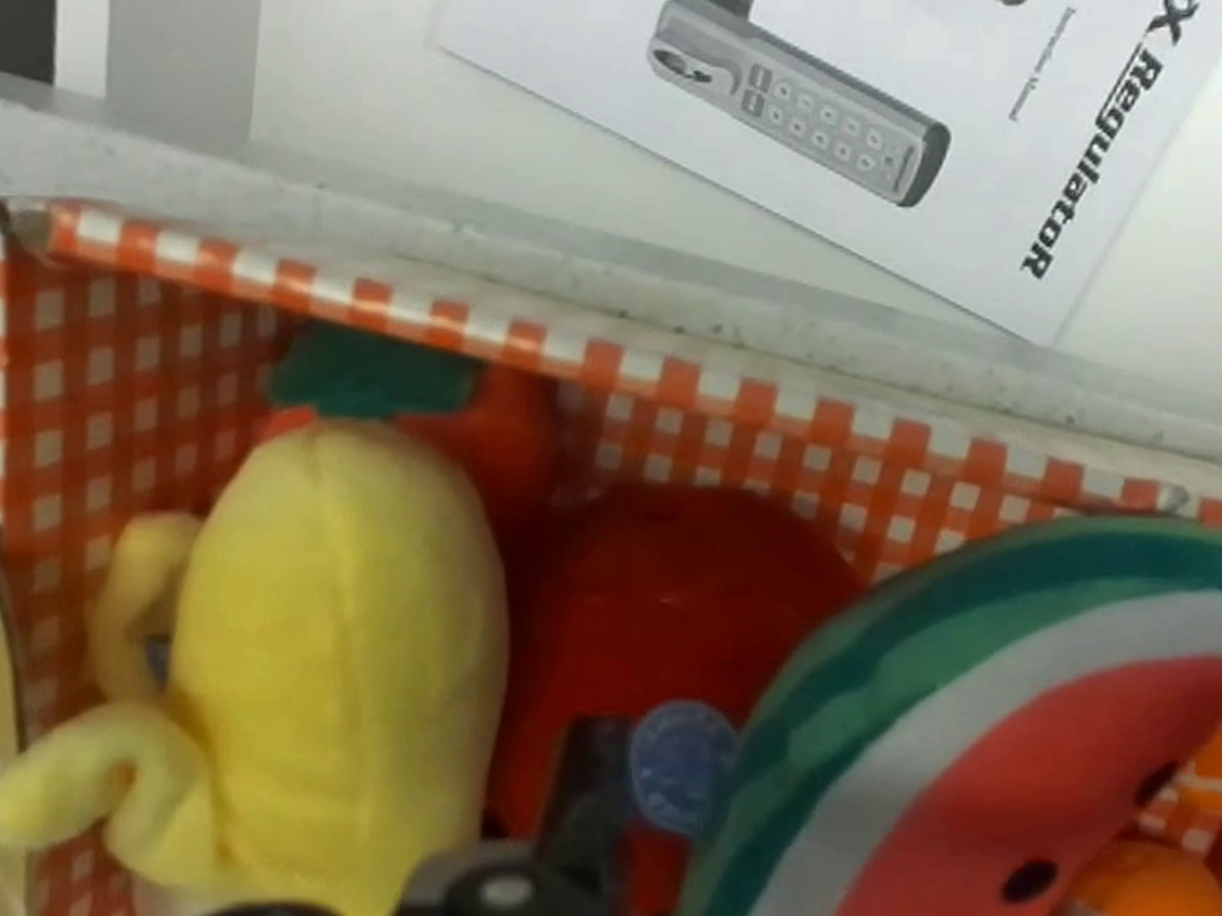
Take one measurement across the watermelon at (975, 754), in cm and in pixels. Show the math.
Actual span ≈ 4.6 cm
Endpoints: (825, 625), (1093, 855)
Span in pixels = sqrt((1093 - 825)^2 + (855 - 625)^2) = 353 px
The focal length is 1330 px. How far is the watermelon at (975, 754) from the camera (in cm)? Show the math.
Depth = focal length * actual span / span in pixels = 1330 * 4.6 / 353 = 17.3 cm
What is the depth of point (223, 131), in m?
0.41
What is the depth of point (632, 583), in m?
0.23
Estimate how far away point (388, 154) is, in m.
0.42
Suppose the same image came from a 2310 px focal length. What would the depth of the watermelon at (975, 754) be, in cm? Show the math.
Depth = focal length * actual span / span in pixels = 2310 * 4.6 / 353 = 30.1 cm
